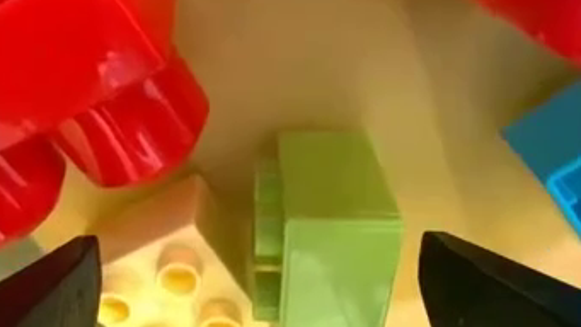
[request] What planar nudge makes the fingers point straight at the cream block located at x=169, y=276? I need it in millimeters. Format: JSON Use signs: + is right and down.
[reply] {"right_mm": -21, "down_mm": 4}
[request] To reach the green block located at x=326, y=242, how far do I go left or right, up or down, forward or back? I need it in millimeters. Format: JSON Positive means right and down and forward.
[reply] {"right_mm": 7, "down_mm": -12, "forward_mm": -13}
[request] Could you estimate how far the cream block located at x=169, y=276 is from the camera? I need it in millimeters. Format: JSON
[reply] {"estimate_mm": 112}
